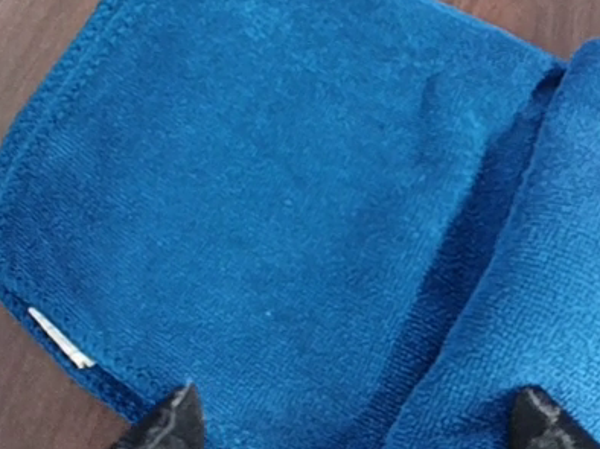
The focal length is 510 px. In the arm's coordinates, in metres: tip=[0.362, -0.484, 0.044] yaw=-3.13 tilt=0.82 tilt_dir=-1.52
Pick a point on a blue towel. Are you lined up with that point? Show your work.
Blue towel: at (293, 189)
Spot straight below the gripper: (361, 406)
Offset right in the image ≈ -0.018 m
Offset up in the image ≈ 0.056 m
Image right, in the arm's axes = (cos(yaw), sin(yaw)) = (cos(-3.13), sin(-3.13)) = (-1.000, -0.012)
Image up, in the arm's axes = (-sin(yaw), cos(yaw)) = (0.012, -1.000)
Move = offset right · image right + offset up · image up = -0.018 · (-1.000, -0.012) + 0.056 · (0.012, -1.000) = (0.019, -0.056) m
New position = tip + move = (0.362, -0.484) + (0.019, -0.056) = (0.381, -0.540) m
Distance to move = √(0.019² + (-0.056)²) = 0.059 m
Lined up (within 0.02 m)? 0.059 ≥ 0.02, so no
